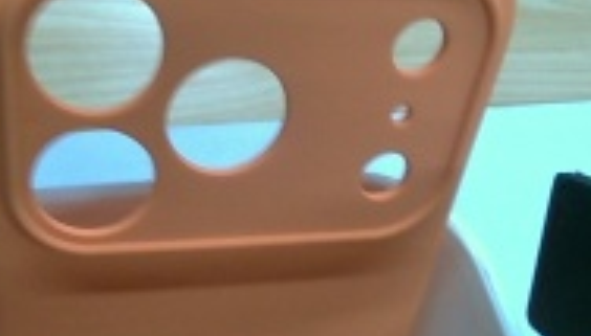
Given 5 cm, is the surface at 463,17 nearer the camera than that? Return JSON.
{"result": false}

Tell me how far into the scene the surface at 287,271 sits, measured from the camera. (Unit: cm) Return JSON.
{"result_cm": 11}

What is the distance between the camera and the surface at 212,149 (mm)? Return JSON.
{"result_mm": 247}

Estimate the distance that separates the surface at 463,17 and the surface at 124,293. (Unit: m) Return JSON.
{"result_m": 0.06}

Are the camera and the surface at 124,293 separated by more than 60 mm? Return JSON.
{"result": true}

